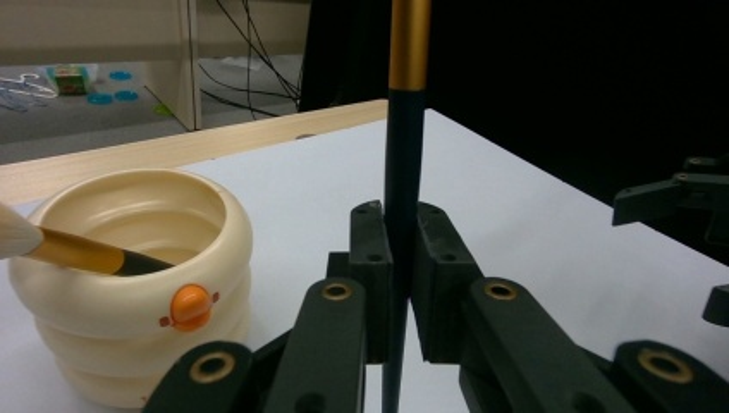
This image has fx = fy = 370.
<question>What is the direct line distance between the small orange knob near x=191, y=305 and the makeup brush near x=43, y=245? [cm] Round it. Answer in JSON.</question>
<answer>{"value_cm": 6}</answer>
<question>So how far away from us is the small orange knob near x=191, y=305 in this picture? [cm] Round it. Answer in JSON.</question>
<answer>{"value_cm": 16}</answer>
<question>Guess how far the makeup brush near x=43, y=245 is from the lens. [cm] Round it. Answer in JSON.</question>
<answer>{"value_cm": 13}</answer>
